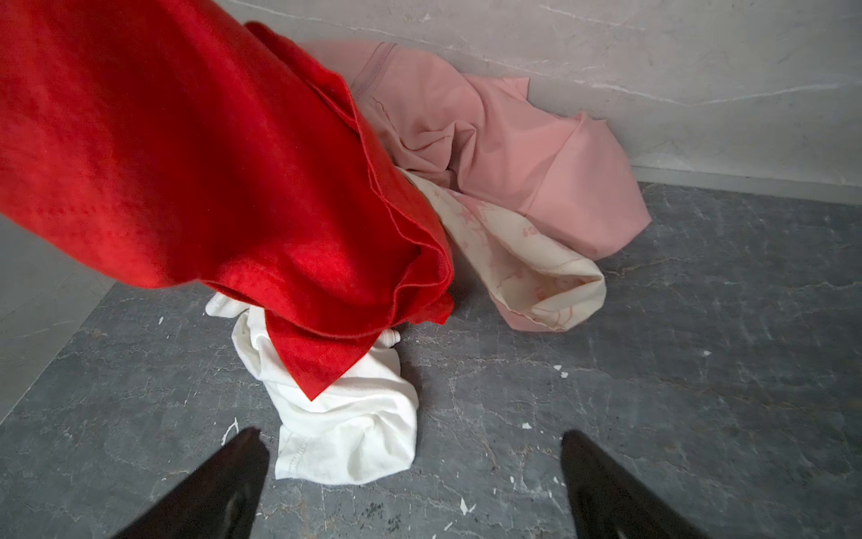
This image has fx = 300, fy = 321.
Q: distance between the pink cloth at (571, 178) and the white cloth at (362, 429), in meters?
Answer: I get 0.27 m.
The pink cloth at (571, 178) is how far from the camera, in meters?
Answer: The camera is 0.25 m from the pink cloth at (571, 178).
